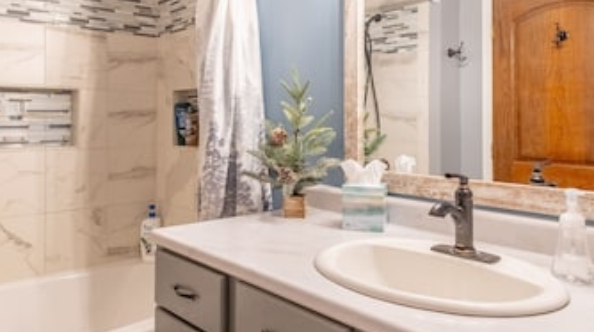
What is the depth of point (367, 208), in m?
1.38
